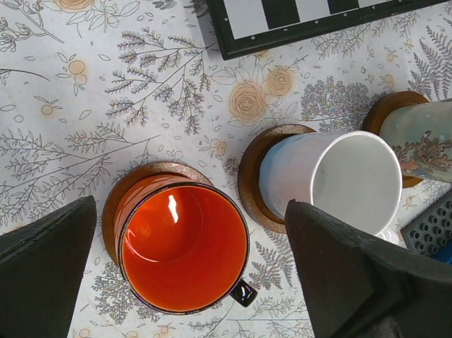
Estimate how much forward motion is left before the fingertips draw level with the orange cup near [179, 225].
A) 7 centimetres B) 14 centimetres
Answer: A)
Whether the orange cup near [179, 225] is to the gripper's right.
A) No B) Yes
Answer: A)
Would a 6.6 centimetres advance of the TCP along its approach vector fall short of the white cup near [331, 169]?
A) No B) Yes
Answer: B)
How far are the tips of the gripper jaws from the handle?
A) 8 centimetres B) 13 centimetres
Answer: B)
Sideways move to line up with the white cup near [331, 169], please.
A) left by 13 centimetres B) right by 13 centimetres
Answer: B)
